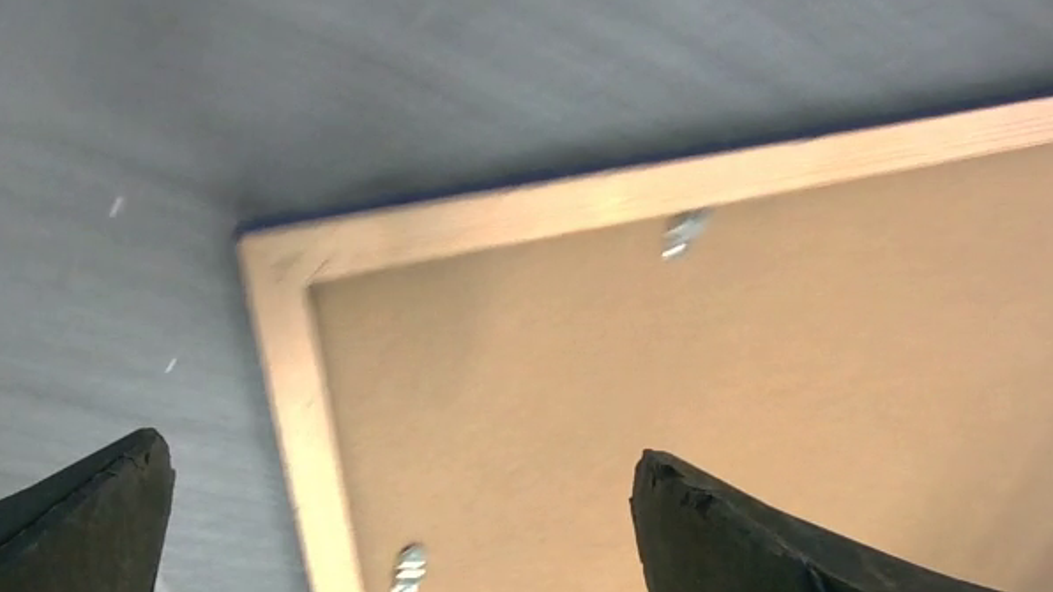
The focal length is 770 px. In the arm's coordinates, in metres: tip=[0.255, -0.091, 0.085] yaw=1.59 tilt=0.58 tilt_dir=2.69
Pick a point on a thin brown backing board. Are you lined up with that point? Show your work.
Thin brown backing board: at (891, 352)
Spot straight below the gripper: (326, 334)
Offset right in the picture ≈ 0.213 m
Offset up in the picture ≈ -0.025 m
Picture right, in the arm's axes = (cos(yaw), sin(yaw)) = (cos(1.59), sin(1.59)) = (-0.019, 1.000)
Picture up, in the arm's axes = (-sin(yaw), cos(yaw)) = (-1.000, -0.019)
Move = offset right * picture right + offset up * picture up = 0.213 * (-0.019, 1.000) + (-0.025) * (-1.000, -0.019) = (0.021, 0.213) m
Goal = tip + move = (0.255, -0.091) + (0.021, 0.213) = (0.276, 0.122) m
Distance to move = sqrt(0.021^2 + 0.213^2) = 0.214 m
Lined up (within 0.02 m)? 0.214 >= 0.02, so no
